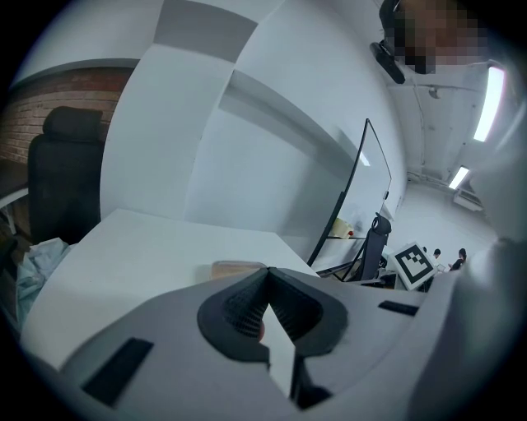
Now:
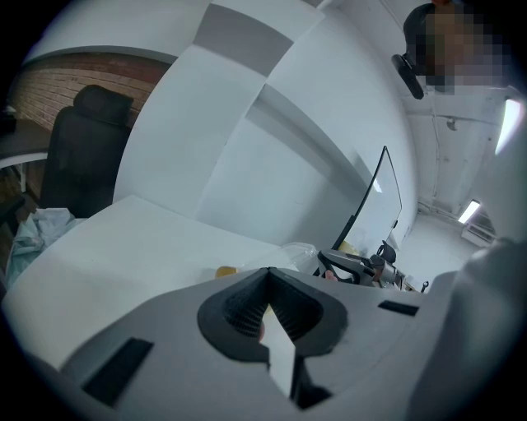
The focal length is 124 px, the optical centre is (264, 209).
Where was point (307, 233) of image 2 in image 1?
[299, 215]
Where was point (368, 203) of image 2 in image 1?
[356, 178]
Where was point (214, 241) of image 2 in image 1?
[206, 238]
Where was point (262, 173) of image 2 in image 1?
[245, 162]
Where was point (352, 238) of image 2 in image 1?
[345, 213]
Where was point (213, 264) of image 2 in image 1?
[207, 261]
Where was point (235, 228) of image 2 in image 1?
[227, 221]
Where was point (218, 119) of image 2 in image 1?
[189, 114]
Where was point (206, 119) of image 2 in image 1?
[177, 116]
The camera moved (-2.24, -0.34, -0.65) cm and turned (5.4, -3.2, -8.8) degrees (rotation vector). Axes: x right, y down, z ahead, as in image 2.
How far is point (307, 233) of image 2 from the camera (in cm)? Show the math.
In image 1: (299, 215)
Lens distortion: small
Without the rotation = (299, 215) rotated by (-5.4, 3.2, 8.8) degrees = (305, 233)
Shift in x = 305 - 307 = -2 px, too small to triangulate
Depth by eye ≈ 101.3 cm
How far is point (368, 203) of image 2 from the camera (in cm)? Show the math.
In image 1: (356, 178)
Lens distortion: too large to triangulate
Depth by eye ≈ 69.4 cm
